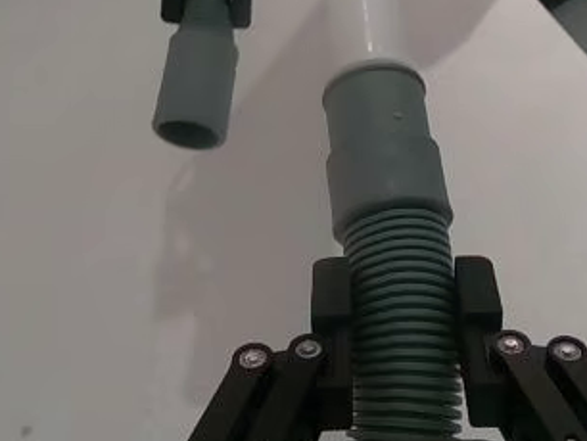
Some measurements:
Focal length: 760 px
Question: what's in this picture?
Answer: a black gripper is around a ribbed grey-green hose with a smooth cuff that meets a white tube, and another grey tube end is visible at the upper left against a pale surface.

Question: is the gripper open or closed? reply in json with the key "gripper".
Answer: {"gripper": "closed"}

Question: Give me the depth of the cuff at pixel <196, 91>. (in cm) Leave out the unit.
Answer: 25.7

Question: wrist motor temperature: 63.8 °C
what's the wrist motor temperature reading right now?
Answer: 63.8 °C

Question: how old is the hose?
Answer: the photo can't show how old it is.

